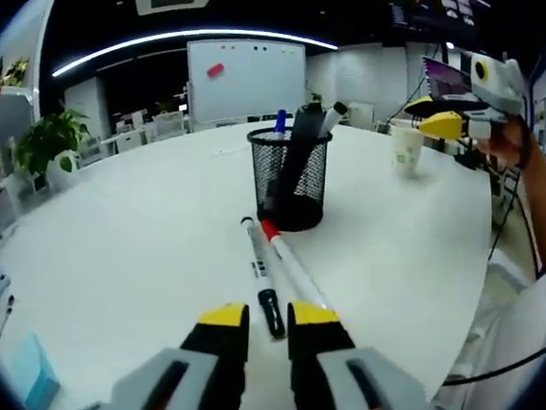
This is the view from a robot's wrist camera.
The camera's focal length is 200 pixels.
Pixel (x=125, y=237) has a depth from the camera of 9 in.
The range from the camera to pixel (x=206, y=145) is 25 in.
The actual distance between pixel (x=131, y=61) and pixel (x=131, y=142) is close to 129 in.
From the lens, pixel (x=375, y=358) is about 2 in away.
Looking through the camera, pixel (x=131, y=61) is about 125 in away.
